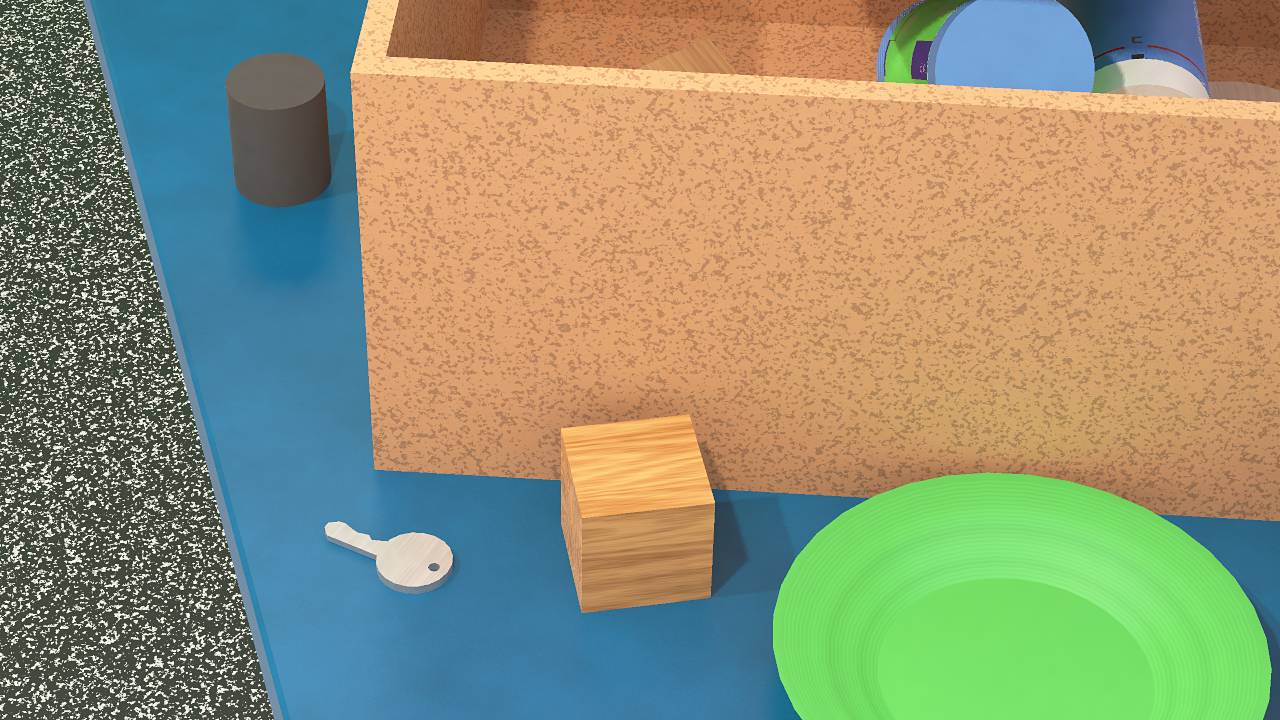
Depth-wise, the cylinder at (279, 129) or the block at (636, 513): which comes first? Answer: The block.
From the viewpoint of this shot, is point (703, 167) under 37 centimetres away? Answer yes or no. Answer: no
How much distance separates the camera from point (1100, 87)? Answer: 103.5 centimetres or so.
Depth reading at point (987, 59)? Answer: I'd say 98.7 centimetres.
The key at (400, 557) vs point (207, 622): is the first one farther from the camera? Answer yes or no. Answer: no
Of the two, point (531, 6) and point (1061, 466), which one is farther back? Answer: Point (531, 6) lies farther out.
